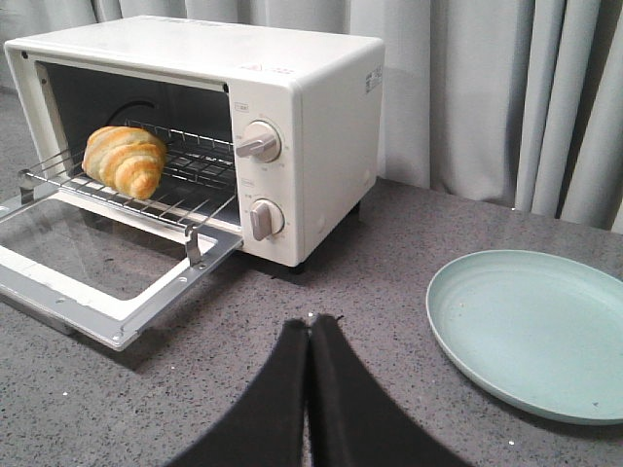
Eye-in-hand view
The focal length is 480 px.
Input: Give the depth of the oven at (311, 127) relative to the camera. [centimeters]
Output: about 42.3 centimeters
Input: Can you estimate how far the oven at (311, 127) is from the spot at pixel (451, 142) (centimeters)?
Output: about 30.8 centimeters
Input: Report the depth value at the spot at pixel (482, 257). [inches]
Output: about 19.6 inches
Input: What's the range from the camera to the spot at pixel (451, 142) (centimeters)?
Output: about 66.3 centimeters
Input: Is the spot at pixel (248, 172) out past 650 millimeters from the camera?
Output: no
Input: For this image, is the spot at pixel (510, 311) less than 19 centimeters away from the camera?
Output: no
